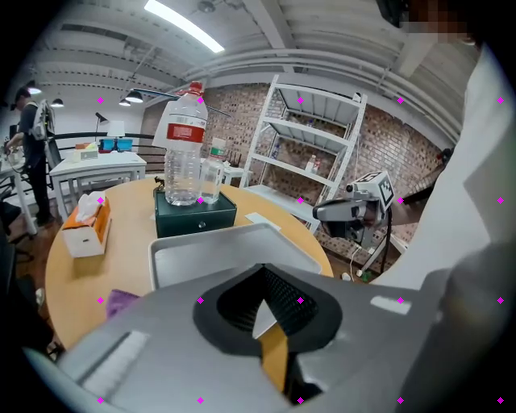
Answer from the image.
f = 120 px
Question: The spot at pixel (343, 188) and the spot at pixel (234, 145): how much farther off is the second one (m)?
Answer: about 0.674 m

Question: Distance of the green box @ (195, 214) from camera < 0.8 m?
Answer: yes

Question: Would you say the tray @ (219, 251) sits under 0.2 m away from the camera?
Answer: no

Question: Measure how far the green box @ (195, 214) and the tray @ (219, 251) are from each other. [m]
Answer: about 0.118 m

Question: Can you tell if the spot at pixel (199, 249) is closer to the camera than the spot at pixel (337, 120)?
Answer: yes

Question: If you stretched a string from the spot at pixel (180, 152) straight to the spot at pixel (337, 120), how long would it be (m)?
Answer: about 1.713 m

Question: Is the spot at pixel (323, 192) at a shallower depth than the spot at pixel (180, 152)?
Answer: no

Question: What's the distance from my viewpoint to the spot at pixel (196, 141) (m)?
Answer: about 0.257 m

